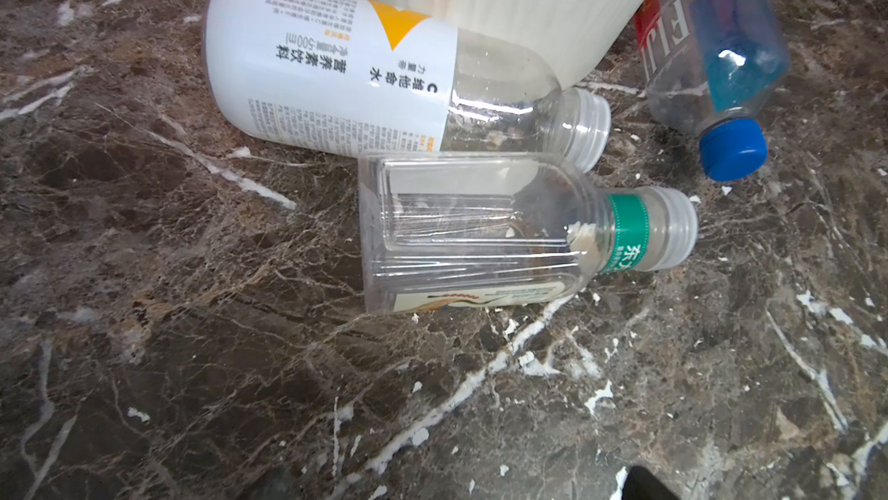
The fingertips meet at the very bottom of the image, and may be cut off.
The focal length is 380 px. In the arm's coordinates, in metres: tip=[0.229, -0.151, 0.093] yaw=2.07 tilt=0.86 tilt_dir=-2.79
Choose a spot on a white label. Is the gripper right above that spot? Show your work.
White label: pixel (502, 295)
Going straight down, the gripper lands at: (416, 466)
Offset right in the picture ~ 0.032 m
Offset up in the picture ~ 0.063 m
Picture right, in the arm's axes = (cos(yaw), sin(yaw)) = (cos(2.07), sin(2.07)) = (-0.479, 0.878)
Picture up, in the arm's axes = (-sin(yaw), cos(yaw)) = (-0.878, -0.479)
Move = offset right * picture right + offset up * picture up = 0.032 * (-0.479, 0.878) + 0.063 * (-0.878, -0.479) = (-0.071, -0.002) m
Goal = tip + move = (0.229, -0.151) + (-0.071, -0.002) = (0.158, -0.153) m
Length of the move = sqrt((-0.071)**2 + (-0.002)**2) = 0.071 m
Lined up (within 0.02 m)? 0.071 >= 0.02, so no
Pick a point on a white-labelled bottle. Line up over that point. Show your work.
White-labelled bottle: pixel (337, 73)
Going straight down, the gripper lands at: (416, 466)
Offset right in the picture ~ -0.042 m
Offset up in the picture ~ 0.140 m
Picture right, in the arm's axes = (cos(yaw), sin(yaw)) = (cos(2.07), sin(2.07)) = (-0.479, 0.878)
Picture up, in the arm's axes = (-sin(yaw), cos(yaw)) = (-0.878, -0.479)
Move = offset right * picture right + offset up * picture up = -0.042 * (-0.479, 0.878) + 0.140 * (-0.878, -0.479) = (-0.103, -0.104) m
Goal = tip + move = (0.229, -0.151) + (-0.103, -0.104) = (0.126, -0.255) m
Length of the move = sqrt((-0.103)**2 + (-0.104)**2) = 0.146 m
Lined up before moving (within 0.02 m)? 0.146 >= 0.02, so no
